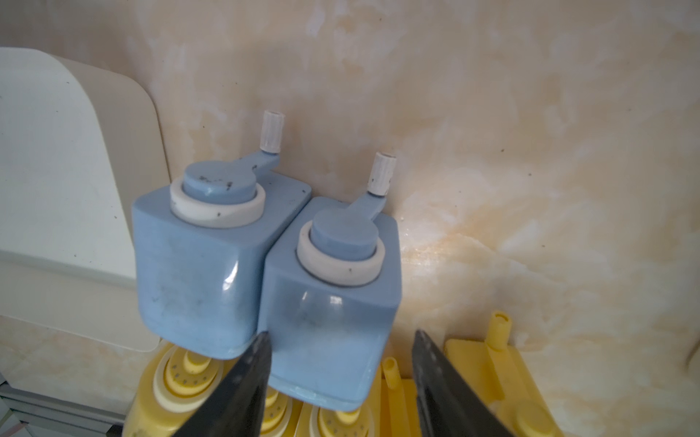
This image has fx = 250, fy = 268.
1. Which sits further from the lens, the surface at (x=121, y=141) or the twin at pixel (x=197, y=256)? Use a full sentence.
Ranking the twin at pixel (x=197, y=256) and the surface at (x=121, y=141) by depth, the farther comes out as the surface at (x=121, y=141).
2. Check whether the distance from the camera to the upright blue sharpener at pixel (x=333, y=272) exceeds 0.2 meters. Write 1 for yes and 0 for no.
0
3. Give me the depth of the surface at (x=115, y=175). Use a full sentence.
The estimated depth of the surface at (x=115, y=175) from the camera is 0.132 meters.
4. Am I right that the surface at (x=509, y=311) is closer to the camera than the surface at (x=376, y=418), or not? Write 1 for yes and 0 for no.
0
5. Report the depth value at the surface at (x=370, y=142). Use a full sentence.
The surface at (x=370, y=142) lies at roughly 0.140 meters from the camera.
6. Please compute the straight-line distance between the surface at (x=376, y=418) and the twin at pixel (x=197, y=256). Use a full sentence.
The twin at pixel (x=197, y=256) lies at a distance from the surface at (x=376, y=418) of about 0.126 meters.
